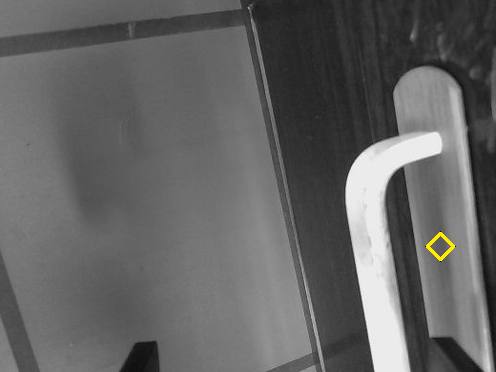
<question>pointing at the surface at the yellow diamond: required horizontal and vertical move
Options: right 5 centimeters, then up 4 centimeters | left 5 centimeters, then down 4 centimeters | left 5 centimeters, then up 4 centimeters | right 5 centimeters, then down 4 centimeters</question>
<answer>right 5 centimeters, then up 4 centimeters</answer>
